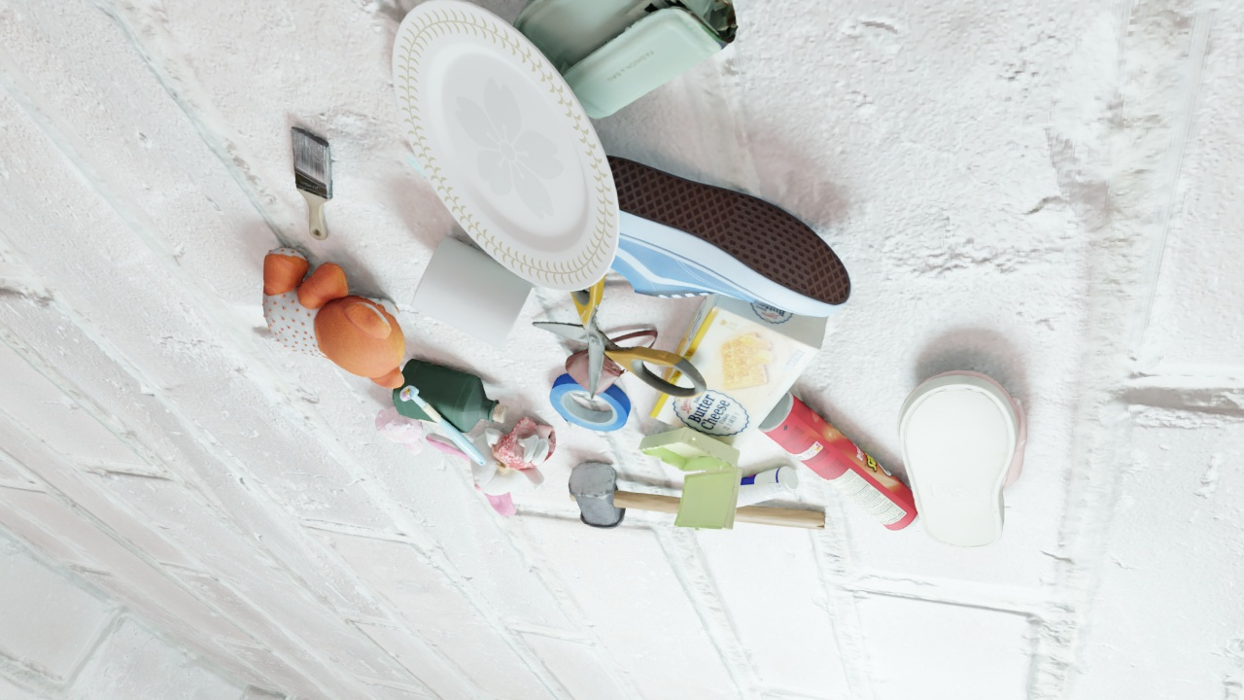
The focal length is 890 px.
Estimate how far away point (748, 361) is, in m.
0.836
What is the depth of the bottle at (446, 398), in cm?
107.1
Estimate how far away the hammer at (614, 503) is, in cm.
113.3
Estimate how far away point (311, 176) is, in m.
0.868
